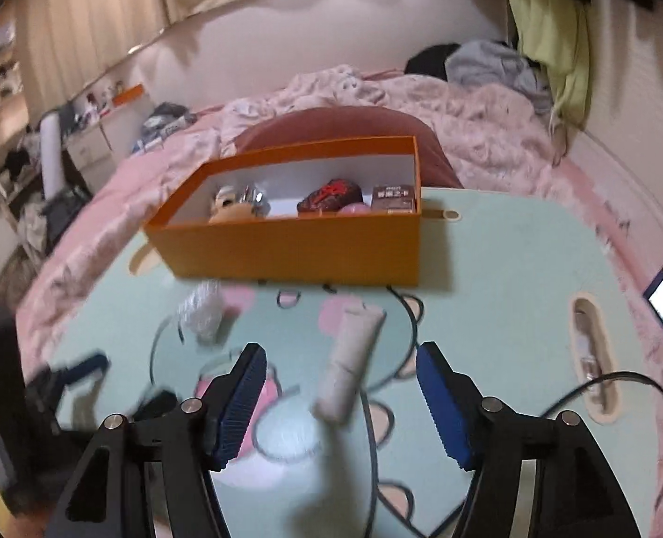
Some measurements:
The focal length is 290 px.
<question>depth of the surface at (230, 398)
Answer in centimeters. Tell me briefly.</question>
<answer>From where the picture was taken, the surface at (230, 398) is about 7.8 cm away.</answer>
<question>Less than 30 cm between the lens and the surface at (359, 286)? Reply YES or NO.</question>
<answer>YES.</answer>
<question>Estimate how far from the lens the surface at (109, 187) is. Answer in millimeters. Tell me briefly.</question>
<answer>The surface at (109, 187) lies at roughly 939 mm from the camera.</answer>
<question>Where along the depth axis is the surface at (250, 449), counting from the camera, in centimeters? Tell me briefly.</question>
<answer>The depth of the surface at (250, 449) is 14.1 cm.</answer>
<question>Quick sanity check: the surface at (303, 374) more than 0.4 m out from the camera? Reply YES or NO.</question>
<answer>NO.</answer>
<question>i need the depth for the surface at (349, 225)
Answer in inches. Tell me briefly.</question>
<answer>The camera is separated from the surface at (349, 225) by 6.7 in.</answer>
